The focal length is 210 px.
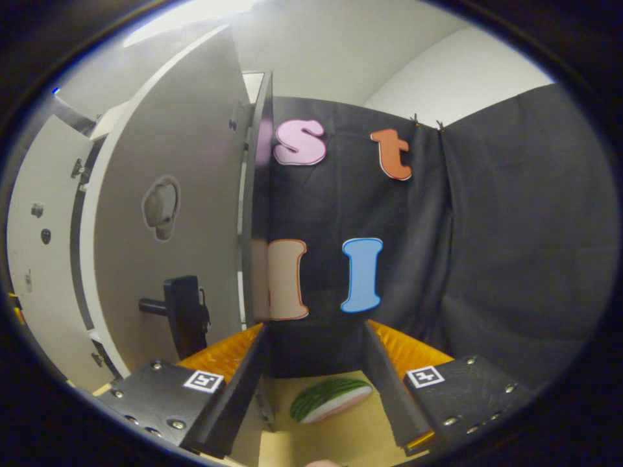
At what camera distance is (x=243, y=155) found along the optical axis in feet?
1.045

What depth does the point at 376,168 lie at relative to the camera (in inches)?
29.97

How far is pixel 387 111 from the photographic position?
145.1 centimetres

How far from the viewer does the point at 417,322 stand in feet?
2.479

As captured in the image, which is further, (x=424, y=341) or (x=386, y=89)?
(x=386, y=89)

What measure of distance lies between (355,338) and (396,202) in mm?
633

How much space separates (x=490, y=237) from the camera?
2.019 feet

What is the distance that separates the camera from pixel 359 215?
0.733m

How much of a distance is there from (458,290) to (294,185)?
0.840 metres

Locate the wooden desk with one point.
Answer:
[343, 434]

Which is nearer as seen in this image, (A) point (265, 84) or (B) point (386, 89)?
(A) point (265, 84)

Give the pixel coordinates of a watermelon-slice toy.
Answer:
[329, 399]

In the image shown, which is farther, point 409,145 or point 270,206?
point 409,145

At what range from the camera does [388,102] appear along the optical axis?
4.715ft

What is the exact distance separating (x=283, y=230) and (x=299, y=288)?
0.228 metres

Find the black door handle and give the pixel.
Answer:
(181, 314)

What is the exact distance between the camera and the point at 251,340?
12.0 cm

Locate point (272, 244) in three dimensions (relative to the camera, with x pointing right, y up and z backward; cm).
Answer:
(-12.7, -4.2, -66.2)

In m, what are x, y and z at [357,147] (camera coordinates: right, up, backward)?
(0.185, 0.392, -0.755)

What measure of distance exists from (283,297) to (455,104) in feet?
4.812
